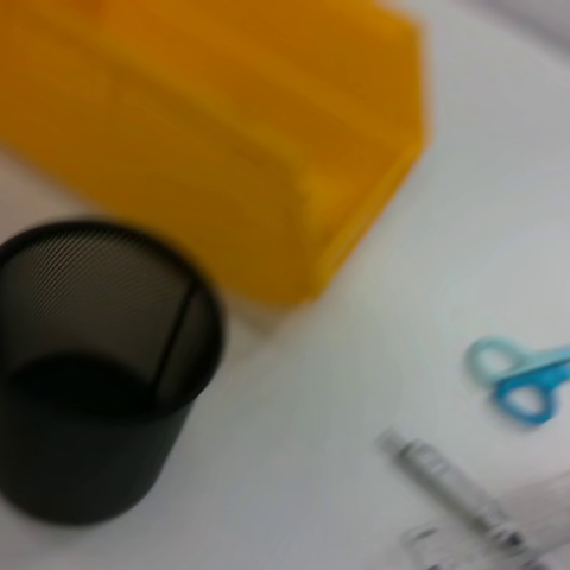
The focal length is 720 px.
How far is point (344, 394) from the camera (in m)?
0.368
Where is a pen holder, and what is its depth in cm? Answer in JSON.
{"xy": [92, 369], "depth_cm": 32.8}
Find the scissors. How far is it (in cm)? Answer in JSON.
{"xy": [531, 374], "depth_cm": 39.9}
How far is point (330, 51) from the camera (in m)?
0.397
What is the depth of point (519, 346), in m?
0.418
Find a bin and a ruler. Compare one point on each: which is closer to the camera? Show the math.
Bin: pixel (198, 132), depth ~ 31.1 cm
Ruler: pixel (519, 523), depth ~ 34.7 cm
Comparison: 31.1 < 34.7
Closer: bin
